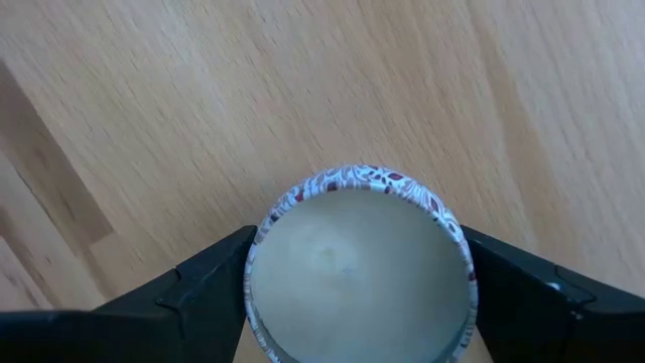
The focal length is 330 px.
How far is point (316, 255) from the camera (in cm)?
8.6
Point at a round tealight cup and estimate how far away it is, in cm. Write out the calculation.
Pixel: (359, 267)
Endpoints: (246, 264), (472, 264)
Size in pixels = 472 - 246 = 226 px
Real size ~ 5.5 cm
Depth = focal length * real size / size in pixels = 330 * 5.5 / 226 = 8.0 cm
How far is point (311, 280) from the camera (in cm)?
8.7
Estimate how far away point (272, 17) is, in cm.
9.9
